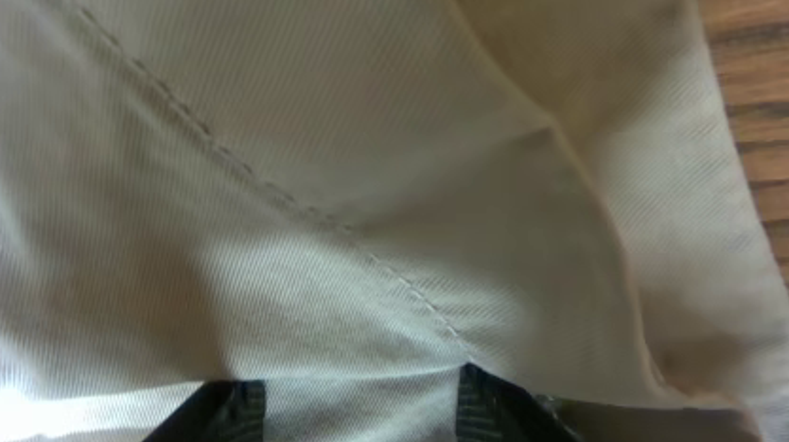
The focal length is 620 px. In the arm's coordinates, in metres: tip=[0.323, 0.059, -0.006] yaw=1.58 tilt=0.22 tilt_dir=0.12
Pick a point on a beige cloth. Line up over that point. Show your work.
Beige cloth: pixel (241, 102)
Going straight down, the gripper lands at: (358, 392)
Gap right in the image ≈ -0.013 m
Gap up in the image ≈ 0.051 m
Image right, in the arm's axes = (cos(yaw), sin(yaw)) = (cos(1.58), sin(1.58)) = (-0.009, 1.000)
Image up, in the arm's axes = (-sin(yaw), cos(yaw)) = (-1.000, -0.009)
Move = gap right × image right + gap up × image up = -0.013 × (-0.009, 1.000) + 0.051 × (-1.000, -0.009) = (-0.051, -0.013) m
Target = tip + move = (0.323, 0.059) + (-0.051, -0.013) = (0.272, 0.046) m
Length of the move = √((-0.051)² + (-0.013)²) = 0.053 m
Lined up before moving (within 0.02 m)? 0.053 ≥ 0.02, so no
